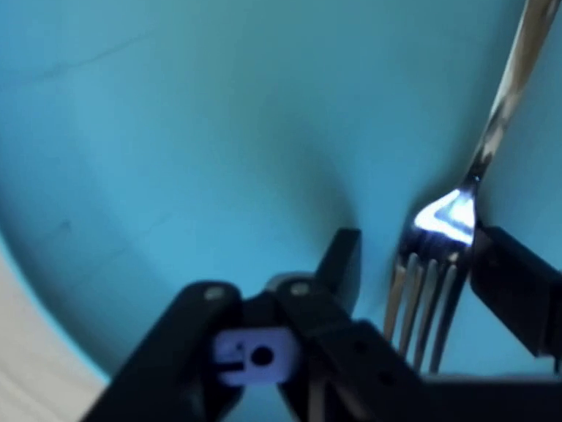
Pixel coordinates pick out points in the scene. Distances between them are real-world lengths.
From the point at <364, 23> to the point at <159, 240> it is nine centimetres.
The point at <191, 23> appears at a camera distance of sixteen centimetres.
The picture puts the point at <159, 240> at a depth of seventeen centimetres.
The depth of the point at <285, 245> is seventeen centimetres.
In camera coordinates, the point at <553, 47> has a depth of fifteen centimetres.
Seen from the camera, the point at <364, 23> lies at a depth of sixteen centimetres.
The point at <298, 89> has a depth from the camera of sixteen centimetres.
